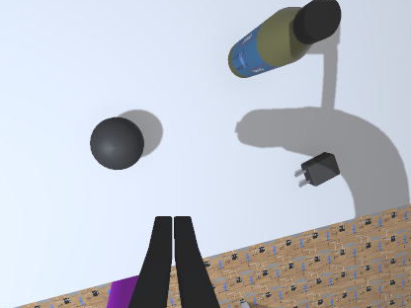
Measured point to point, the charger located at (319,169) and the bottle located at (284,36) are 219 millimeters apart.
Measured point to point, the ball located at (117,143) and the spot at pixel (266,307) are 1557 millimeters apart.
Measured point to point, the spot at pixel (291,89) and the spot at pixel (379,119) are 154 millimeters apart.
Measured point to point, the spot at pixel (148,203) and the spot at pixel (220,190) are 114 millimeters apart.
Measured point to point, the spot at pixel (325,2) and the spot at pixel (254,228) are 304 millimeters apart.
